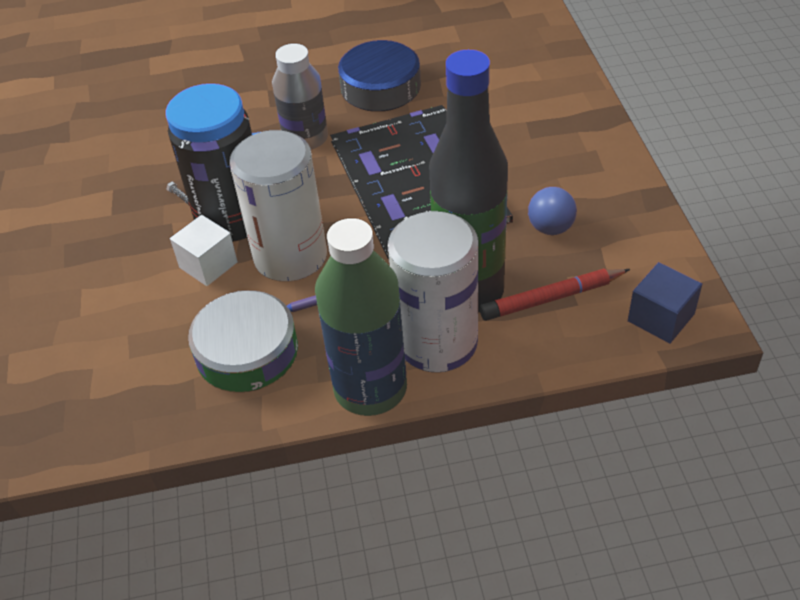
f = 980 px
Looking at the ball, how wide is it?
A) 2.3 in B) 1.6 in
B) 1.6 in
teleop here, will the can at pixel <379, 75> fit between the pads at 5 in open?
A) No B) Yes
B) Yes
